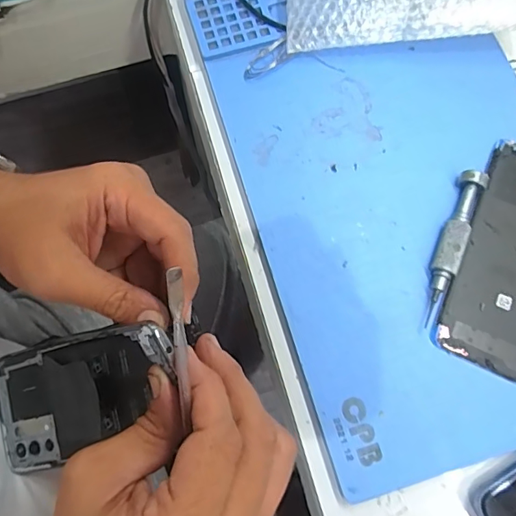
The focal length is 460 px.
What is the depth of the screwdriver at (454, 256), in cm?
30.1
